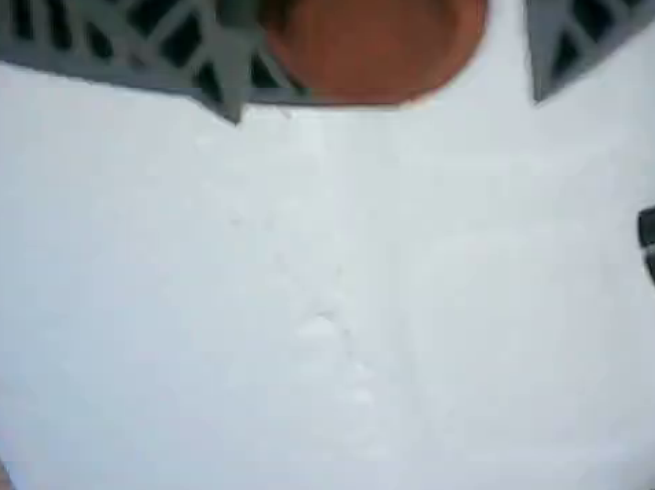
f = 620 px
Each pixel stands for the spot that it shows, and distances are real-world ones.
Euclidean point (431, 400)–point (308, 151): 12 centimetres
point (224, 325) to point (157, 157) straight line: 7 centimetres
camera-to-point (345, 209) distance: 27 centimetres
3D dist point (345, 209) to point (151, 206): 8 centimetres
point (151, 206) depth estimate: 24 centimetres
lens-to-point (157, 157) distance: 25 centimetres
